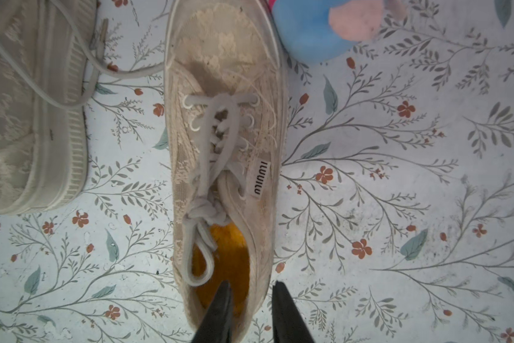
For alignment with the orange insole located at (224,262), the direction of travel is left.
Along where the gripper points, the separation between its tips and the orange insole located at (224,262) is 0.037 m.
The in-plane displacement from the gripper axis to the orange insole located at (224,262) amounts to 0.019 m to the left and 0.021 m down.
